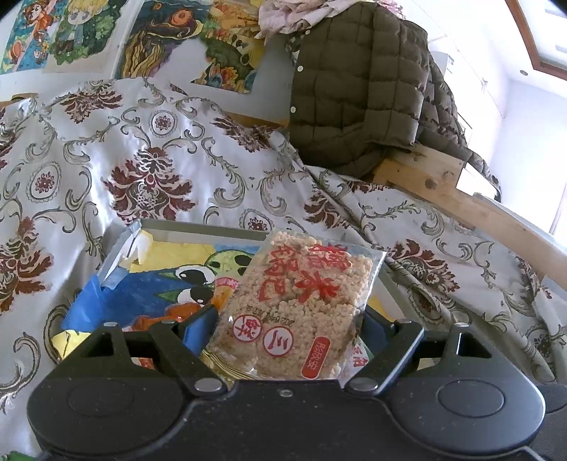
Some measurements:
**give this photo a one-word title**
snack

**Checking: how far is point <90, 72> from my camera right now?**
Roughly 579 mm.

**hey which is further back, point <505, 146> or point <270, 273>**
Point <505, 146>.

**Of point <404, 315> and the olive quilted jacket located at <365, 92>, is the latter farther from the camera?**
Yes.

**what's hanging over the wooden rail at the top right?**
a dark quilted jacket

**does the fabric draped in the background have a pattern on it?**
yes, it has a brown and grey floral pattern.

